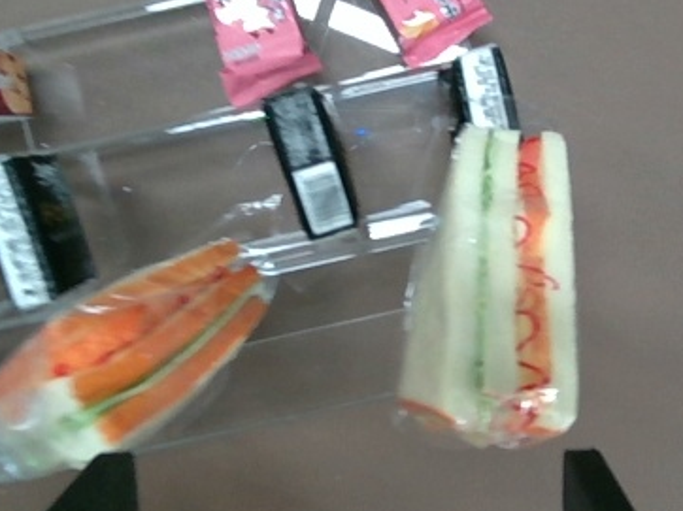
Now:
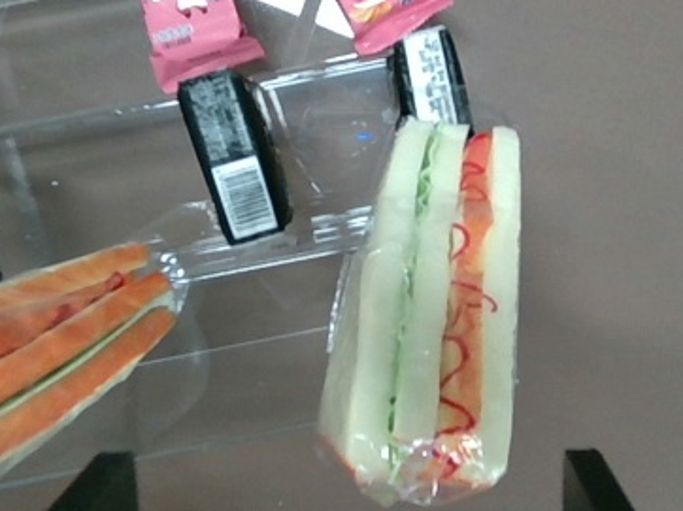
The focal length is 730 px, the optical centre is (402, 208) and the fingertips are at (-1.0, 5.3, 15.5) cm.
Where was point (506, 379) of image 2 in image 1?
[571, 345]
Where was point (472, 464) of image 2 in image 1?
[548, 414]
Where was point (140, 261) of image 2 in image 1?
[234, 255]
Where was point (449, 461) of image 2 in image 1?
[529, 412]
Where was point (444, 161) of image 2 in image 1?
[502, 162]
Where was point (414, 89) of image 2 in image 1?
[469, 99]
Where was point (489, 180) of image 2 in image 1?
[542, 177]
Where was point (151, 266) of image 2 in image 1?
[242, 260]
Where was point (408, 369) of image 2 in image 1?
[490, 337]
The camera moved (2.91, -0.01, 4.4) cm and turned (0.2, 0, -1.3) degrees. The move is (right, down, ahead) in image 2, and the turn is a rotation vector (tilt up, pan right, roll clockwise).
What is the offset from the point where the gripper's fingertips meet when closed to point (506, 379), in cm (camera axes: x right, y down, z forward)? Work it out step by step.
Same point in image 1: (571, 345)
Lens distortion: small
With the camera's turn undone = (571, 345) rotated by (-0.2, 0, 1.3) degrees = (568, 351)
Disparity in x = 568 - 506 = 62 px
Pixels from centre = 568 - 402 = 166 px
Depth = (focal length · move right - pixels from centre · move ahead) / disparity = (730 · 2.91 - 166 · 4.4) / 62 = (2124.3 - 730.4) / 62 = 1393.9 / 62 = 22.5 cm
Right of the camera = (x - centre x) · depth / focal length = (506 - 402) · 22.5 / 730 = 3.2 cm
Down from the camera = (y - centre y) · depth / focal length = (379 - 208) · 22.5 / 730 = 5.3 cm
Offset = (right, down, depth) - fingertips = (3.2, 5.3, 22.5) - (-1.0, 5.3, 15.5) = (4.2, 0.0, 7.0) cm
Between the fingers? no
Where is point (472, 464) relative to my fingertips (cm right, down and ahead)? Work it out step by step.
Same point in image 1: (548, 414)
Lens distortion: small
With the camera's turn undone = (548, 414) rotated by (-0.2, 0, 1.3) degrees = (543, 420)
Disparity in x = 543 - 472 = 71 px
Pixels from centre = 543 - 402 = 141 px
Depth = (focal length · move right - pixels from centre · move ahead) / disparity = (730 · 2.91 - 141 · 4.4) / 71 = (2124.3 - 620.4) / 71 = 1503.9 / 71 = 21.2 cm
Right of the camera = (x - centre x) · depth / focal length = (472 - 402) · 21.2 / 730 = 2.0 cm
Down from the camera = (y - centre y) · depth / focal length = (464 - 208) · 21.2 / 730 = 7.4 cm
Offset = (right, down, depth) - fingertips = (2.0, 7.4, 21.2) - (-1.0, 5.3, 15.5) = (3.0, 2.1, 5.7) cm
Between the fingers? no
